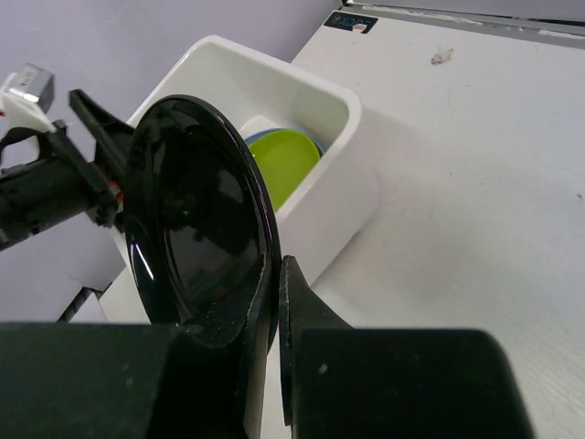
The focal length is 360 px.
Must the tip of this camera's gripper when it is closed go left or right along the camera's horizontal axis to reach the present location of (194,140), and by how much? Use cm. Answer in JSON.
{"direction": "left", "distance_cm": 4.3}

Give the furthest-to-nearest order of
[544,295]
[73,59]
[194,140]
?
[73,59], [544,295], [194,140]

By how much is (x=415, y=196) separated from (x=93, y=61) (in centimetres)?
48.7

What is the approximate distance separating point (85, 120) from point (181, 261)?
18.5 cm

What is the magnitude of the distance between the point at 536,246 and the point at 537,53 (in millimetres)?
252

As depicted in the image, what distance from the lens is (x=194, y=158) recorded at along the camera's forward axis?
185mm

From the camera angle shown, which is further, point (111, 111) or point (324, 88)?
point (111, 111)

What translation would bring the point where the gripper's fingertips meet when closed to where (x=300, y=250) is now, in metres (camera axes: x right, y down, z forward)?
(0.014, 0.008, 0.208)

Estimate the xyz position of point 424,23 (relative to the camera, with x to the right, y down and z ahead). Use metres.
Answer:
(0.204, -0.312, 0.548)

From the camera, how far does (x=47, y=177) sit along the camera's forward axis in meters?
0.306

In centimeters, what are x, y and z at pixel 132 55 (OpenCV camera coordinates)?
(-24.4, -25.7, 53.7)

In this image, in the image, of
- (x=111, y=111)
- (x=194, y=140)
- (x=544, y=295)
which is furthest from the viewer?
(x=111, y=111)

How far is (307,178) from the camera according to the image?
306mm

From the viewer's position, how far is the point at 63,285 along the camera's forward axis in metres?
0.657

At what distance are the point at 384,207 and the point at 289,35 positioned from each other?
0.432 m

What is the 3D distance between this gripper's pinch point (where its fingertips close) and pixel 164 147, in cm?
9.8

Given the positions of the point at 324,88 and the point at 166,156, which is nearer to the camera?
the point at 166,156

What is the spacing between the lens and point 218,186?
180 millimetres

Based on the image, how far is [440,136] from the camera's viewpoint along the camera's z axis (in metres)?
0.449

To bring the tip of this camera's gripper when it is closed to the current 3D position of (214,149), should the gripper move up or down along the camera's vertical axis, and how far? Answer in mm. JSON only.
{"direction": "up", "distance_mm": 53}

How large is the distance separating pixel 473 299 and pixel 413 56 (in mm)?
364

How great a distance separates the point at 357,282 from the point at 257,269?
319 mm

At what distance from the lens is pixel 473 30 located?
49.9 cm

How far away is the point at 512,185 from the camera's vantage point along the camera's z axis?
15.10 inches

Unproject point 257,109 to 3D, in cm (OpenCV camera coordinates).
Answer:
(-5.9, -19.3, 59.6)

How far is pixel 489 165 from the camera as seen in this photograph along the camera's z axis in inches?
15.90

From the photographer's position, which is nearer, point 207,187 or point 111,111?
point 207,187
